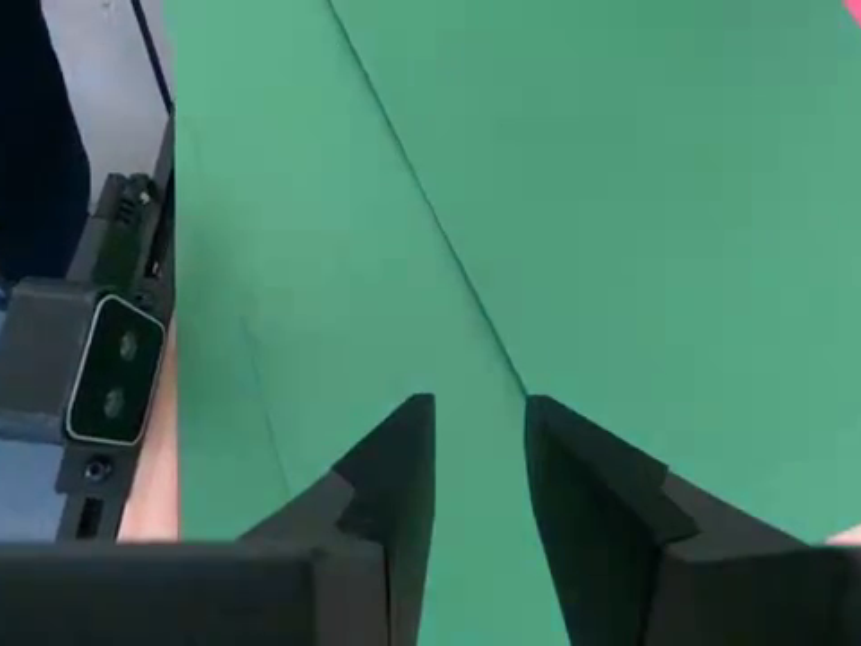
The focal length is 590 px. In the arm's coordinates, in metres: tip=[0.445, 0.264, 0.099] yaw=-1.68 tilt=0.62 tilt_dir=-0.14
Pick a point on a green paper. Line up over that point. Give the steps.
Green paper: at (720, 225)
Going straight down, the gripper lands at: (457, 451)
Error right in the picture ≈ 0.113 m
Error up in the picture ≈ 0.096 m
Picture right, in the arm's axes = (cos(yaw), sin(yaw)) = (cos(-1.68), sin(-1.68)) = (-0.109, -0.994)
Picture up, in the arm's axes = (-sin(yaw), cos(yaw)) = (0.994, -0.109)
Move = error right × picture right + error up × picture up = 0.113 × (-0.109, -0.994) + 0.096 × (0.994, -0.109) = (0.083, -0.123) m
Goal = tip + move = (0.445, 0.264) + (0.083, -0.123) = (0.528, 0.141) m
Length of the move = √(0.083² + (-0.123)²) = 0.148 m
Lined up already (within 0.02 m)? 0.148 ≥ 0.02, so no
